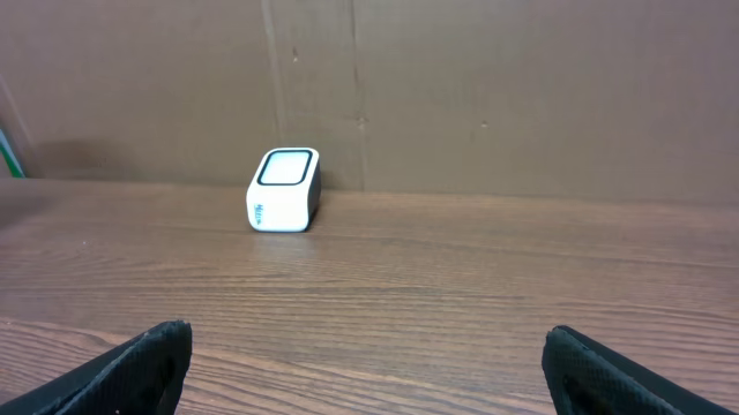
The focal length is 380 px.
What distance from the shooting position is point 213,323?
0.37 meters

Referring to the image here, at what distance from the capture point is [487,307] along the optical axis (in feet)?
1.23

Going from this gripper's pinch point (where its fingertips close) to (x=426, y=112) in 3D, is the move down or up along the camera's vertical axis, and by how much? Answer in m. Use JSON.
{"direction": "up", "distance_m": 0.180}

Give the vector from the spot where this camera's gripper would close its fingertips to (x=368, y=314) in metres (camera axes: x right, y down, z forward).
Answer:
(0.003, 0.073, 0.280)

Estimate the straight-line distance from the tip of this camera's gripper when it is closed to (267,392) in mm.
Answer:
245

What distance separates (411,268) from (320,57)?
35.8cm

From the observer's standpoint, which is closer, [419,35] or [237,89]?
[419,35]

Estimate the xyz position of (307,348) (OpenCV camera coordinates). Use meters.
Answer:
(-0.053, 0.129, 0.338)

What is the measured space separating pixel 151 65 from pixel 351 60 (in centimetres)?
36.7

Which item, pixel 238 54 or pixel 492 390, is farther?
pixel 238 54

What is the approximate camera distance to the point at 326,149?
64.6cm

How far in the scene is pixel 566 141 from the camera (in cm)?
55.0

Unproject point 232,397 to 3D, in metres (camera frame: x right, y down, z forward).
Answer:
(-0.106, 0.152, 0.296)

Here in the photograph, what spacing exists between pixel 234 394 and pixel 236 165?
488mm

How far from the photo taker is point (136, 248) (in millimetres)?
521

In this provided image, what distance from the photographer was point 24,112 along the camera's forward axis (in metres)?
0.77

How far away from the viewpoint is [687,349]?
0.31m

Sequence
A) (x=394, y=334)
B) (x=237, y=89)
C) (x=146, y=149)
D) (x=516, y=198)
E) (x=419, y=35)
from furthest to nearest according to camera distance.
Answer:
(x=146, y=149), (x=237, y=89), (x=516, y=198), (x=419, y=35), (x=394, y=334)

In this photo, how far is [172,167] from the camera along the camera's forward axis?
0.74m

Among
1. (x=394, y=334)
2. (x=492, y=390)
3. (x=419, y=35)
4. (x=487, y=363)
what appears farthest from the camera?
(x=419, y=35)

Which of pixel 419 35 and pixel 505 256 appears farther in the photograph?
pixel 419 35

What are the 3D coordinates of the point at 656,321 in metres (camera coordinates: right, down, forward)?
(0.270, 0.107, 0.345)

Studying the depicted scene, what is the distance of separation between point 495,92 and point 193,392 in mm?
517

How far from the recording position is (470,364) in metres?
0.31

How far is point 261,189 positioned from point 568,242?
1.354 ft

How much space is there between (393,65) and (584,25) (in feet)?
0.84

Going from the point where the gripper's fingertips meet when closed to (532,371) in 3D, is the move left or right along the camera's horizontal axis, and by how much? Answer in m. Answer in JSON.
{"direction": "right", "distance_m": 0.135}
